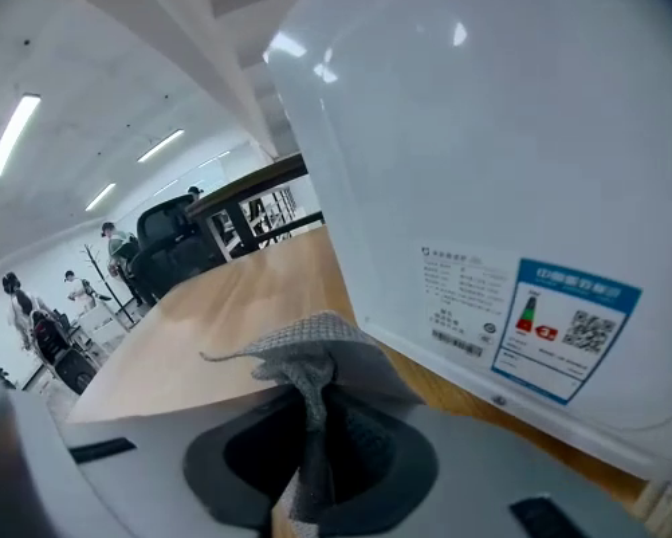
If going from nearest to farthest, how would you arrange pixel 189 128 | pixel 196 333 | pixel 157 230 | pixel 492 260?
1. pixel 492 260
2. pixel 196 333
3. pixel 157 230
4. pixel 189 128

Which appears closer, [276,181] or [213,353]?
[213,353]

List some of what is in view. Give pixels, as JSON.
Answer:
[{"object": "grey cloth", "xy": [294, 340]}, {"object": "white microwave", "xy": [498, 145]}]

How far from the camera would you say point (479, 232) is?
0.231 ft

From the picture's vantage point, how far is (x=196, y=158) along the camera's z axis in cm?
414.8

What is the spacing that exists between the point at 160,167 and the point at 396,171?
21.184 feet

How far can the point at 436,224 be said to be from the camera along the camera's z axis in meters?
0.085

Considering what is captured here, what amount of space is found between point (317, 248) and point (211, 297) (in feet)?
0.982

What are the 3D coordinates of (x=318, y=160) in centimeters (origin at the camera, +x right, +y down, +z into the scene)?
(-1.0, -7.0, 12.3)

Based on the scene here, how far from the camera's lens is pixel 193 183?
4422mm

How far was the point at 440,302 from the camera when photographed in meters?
0.102

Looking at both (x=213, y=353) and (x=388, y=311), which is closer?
(x=388, y=311)

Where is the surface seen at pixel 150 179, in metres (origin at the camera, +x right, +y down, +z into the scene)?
(-4.784, -2.495, 3.965)

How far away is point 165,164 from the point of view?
394.2cm

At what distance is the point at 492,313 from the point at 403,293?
54 millimetres

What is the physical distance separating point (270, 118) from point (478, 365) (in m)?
6.232

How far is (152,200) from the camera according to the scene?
13.878ft

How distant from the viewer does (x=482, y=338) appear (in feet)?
0.289
